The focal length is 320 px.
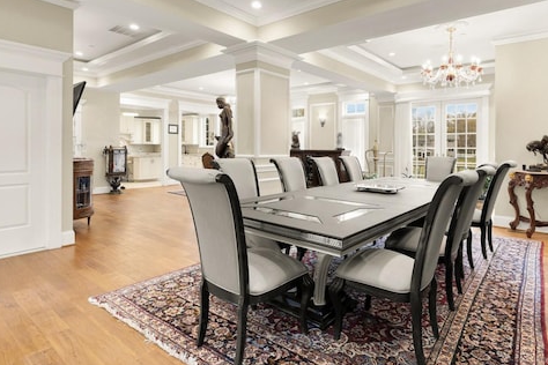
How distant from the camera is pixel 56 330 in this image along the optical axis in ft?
7.17

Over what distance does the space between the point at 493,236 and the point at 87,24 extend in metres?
6.57

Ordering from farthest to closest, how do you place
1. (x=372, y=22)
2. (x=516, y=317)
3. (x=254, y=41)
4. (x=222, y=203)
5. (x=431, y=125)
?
1. (x=431, y=125)
2. (x=254, y=41)
3. (x=372, y=22)
4. (x=516, y=317)
5. (x=222, y=203)

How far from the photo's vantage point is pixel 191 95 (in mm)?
10131

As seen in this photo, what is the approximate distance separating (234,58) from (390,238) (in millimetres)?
3857

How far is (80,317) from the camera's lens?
92.3 inches

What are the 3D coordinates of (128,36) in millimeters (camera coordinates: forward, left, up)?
(5565, 2460, 2520)

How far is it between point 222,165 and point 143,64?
16.2 feet

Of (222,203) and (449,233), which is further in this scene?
(449,233)

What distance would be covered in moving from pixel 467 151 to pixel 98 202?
26.8 feet

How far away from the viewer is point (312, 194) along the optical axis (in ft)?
9.08

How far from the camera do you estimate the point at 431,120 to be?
752 centimetres

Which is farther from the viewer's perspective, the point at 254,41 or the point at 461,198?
the point at 254,41

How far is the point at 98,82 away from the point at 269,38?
5.17 metres

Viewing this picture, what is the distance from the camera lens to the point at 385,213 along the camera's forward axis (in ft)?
6.55

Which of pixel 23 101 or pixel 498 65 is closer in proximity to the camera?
pixel 23 101

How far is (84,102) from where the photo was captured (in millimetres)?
7668

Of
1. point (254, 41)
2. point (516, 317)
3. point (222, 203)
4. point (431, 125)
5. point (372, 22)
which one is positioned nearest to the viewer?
point (222, 203)

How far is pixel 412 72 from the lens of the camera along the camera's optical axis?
7.11 metres

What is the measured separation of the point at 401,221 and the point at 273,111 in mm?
3324

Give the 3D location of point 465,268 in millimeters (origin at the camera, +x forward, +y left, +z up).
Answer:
(2981, -1835, -818)

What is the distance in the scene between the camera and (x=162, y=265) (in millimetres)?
3304

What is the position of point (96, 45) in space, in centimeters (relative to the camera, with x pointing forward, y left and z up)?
(610, 326, 256)
